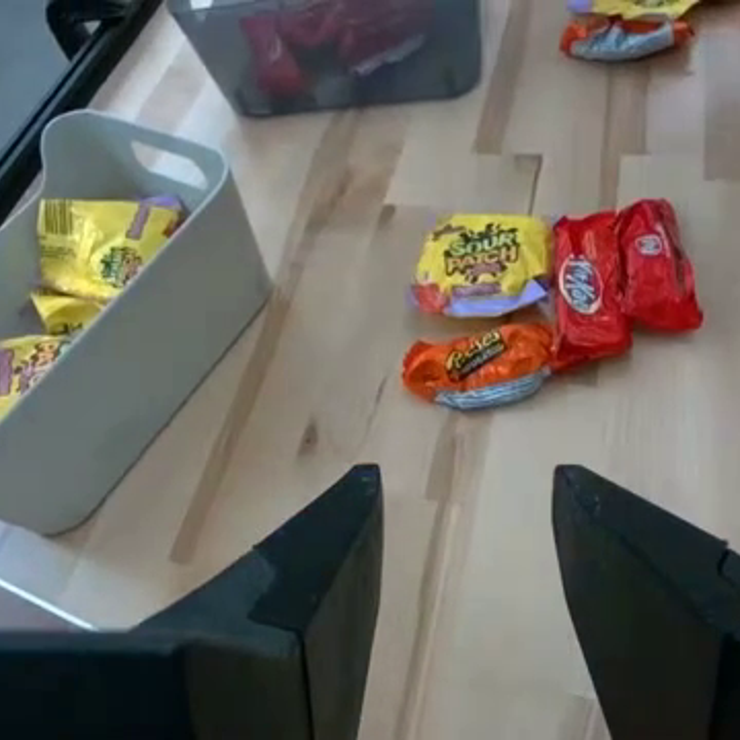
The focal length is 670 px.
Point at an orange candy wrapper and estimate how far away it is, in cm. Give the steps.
Location: (482, 371)
Opposite edges: (405, 384), (550, 355)
Size in the image = √((550 - 405)² + (384 - 355)²) = 148 px
True size ≈ 6.7 cm
Depth = focal length · true size / size in the image = 670 · 6.7 / 148 = 30.3 cm
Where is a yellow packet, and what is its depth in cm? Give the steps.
Location: (482, 266)
Opposite edges: (418, 266), (547, 266)
Size in the image = 547 - 418 = 129 px
True size ≈ 6.6 cm
Depth = focal length · true size / size in the image = 670 · 6.6 / 129 = 34.3 cm
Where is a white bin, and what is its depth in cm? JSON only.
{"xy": [35, 473], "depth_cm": 27.6}
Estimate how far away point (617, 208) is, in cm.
35.4
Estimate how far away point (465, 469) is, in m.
0.292
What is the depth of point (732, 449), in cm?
27.3
